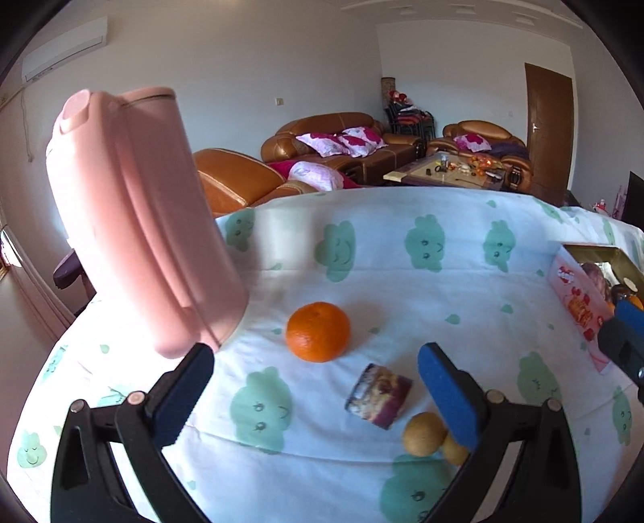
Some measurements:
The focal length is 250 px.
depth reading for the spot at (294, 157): 2.167m.
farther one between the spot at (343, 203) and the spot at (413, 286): The spot at (343, 203).
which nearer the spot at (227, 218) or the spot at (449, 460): The spot at (449, 460).
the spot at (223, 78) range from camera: 1.667m.
